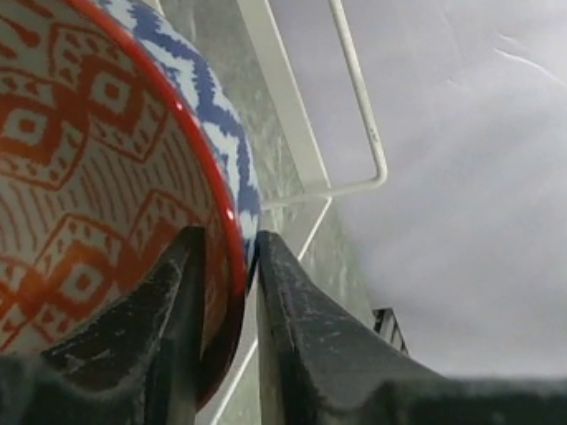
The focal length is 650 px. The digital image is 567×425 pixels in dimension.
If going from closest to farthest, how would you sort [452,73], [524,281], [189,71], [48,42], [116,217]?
[189,71] → [48,42] → [116,217] → [452,73] → [524,281]

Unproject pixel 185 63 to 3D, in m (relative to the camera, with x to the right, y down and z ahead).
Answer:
(-0.020, -0.030, 0.127)

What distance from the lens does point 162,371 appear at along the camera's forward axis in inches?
2.94

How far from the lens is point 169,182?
0.529ft

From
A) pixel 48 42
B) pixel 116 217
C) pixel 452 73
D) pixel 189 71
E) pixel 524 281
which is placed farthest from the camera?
pixel 524 281

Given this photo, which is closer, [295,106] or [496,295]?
[295,106]

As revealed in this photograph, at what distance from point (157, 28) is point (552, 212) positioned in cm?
59.3

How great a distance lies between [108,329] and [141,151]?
0.265ft

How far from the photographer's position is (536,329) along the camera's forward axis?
2.311 feet

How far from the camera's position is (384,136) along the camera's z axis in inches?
26.04

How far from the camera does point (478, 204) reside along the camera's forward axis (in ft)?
2.18

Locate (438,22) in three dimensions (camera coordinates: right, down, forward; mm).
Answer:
(143, -177, 600)

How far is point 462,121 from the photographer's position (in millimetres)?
633

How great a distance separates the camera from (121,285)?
0.17m

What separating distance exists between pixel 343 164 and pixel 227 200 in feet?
1.88

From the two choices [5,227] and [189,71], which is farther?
[5,227]

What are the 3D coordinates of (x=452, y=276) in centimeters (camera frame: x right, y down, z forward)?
(17.7, 6.7, 70.6)

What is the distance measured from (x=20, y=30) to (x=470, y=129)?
54.4 cm

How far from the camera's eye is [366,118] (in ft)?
0.94

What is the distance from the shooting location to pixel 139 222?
0.560 feet

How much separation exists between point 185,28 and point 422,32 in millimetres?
262

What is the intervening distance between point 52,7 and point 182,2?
12.69 inches
